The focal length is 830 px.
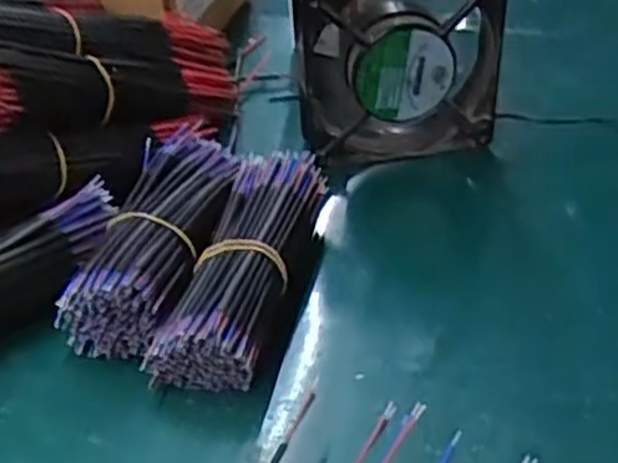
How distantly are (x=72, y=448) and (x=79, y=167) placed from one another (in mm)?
163

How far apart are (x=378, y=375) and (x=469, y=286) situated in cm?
8.3

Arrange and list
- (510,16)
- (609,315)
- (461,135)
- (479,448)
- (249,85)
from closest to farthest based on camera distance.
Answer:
(479,448) < (609,315) < (461,135) < (249,85) < (510,16)

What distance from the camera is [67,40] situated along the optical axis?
47.2 cm

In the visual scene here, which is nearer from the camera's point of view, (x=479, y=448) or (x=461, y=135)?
(x=479, y=448)

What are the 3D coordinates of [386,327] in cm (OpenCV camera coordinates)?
(3.9, 4.8, 41.6)

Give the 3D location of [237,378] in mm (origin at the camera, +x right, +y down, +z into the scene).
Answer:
(-32, 67, 375)

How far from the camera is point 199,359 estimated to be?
37.0cm

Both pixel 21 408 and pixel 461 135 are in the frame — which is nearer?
pixel 21 408

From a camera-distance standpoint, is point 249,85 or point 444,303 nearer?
point 444,303

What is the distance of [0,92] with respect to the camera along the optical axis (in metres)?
0.417

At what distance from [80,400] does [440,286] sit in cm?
19.0

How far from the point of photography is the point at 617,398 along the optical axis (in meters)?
0.373

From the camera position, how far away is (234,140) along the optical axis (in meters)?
0.556

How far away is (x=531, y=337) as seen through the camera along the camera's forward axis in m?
0.411

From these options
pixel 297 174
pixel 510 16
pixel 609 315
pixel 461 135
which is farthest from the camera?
pixel 510 16

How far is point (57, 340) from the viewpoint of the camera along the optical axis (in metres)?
0.413

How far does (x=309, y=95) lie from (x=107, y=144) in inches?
4.85

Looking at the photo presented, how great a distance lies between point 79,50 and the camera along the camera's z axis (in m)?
0.474

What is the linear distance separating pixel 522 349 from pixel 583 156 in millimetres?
175

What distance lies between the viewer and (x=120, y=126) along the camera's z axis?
1.599 ft

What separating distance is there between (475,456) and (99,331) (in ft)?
0.599

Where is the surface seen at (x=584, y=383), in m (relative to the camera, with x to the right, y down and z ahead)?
(0.128, 0.071, 0.381)
